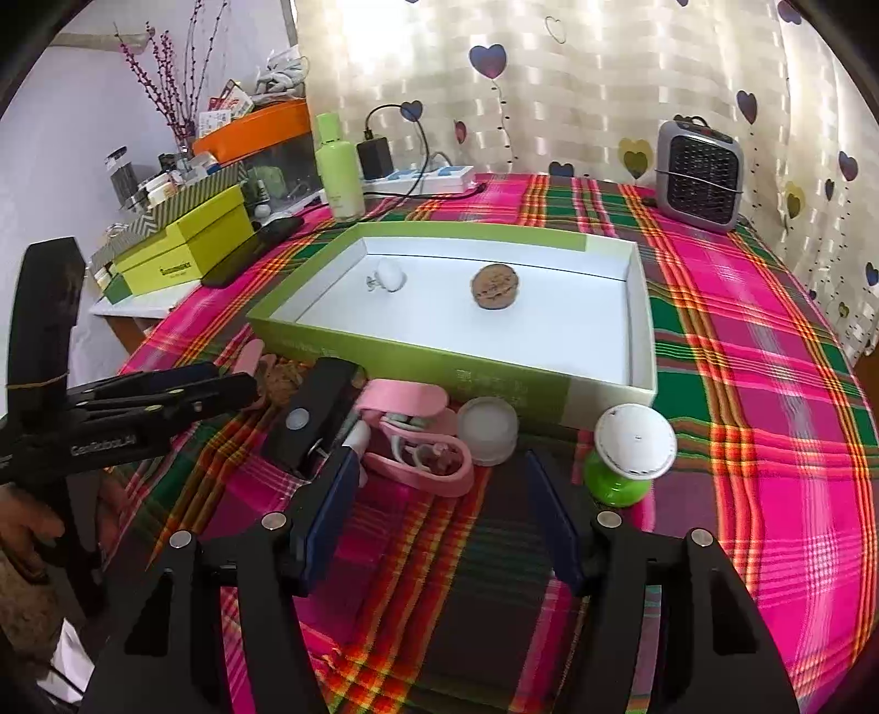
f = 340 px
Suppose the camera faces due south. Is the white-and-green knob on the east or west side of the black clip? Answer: west
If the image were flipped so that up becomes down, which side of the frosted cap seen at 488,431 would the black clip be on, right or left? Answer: left
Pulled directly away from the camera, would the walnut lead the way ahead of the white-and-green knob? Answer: yes
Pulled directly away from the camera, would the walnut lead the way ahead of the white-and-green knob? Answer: yes
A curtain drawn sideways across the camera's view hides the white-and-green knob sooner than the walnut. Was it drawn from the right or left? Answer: right
